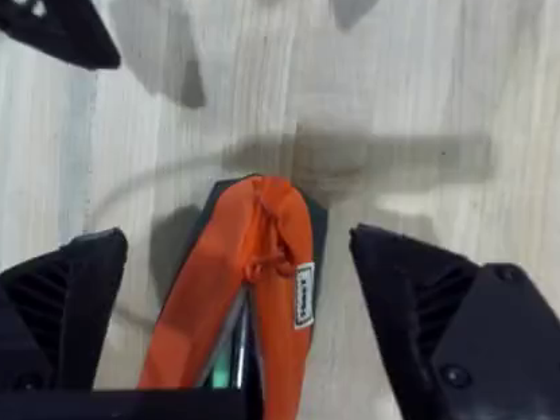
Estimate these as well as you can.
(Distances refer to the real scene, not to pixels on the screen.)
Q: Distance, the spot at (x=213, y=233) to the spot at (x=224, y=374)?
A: Close to 0.073 m.
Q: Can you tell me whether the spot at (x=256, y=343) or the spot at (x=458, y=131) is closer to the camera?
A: Should be the spot at (x=256, y=343).
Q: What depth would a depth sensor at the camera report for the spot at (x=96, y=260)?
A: The spot at (x=96, y=260) sits about 0.178 m away.
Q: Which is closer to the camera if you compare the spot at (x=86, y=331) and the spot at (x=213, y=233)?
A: Looks like the spot at (x=86, y=331).
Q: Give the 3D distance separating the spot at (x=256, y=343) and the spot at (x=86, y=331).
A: 0.095 m or so.
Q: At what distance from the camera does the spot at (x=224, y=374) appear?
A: I'd say 0.235 m.
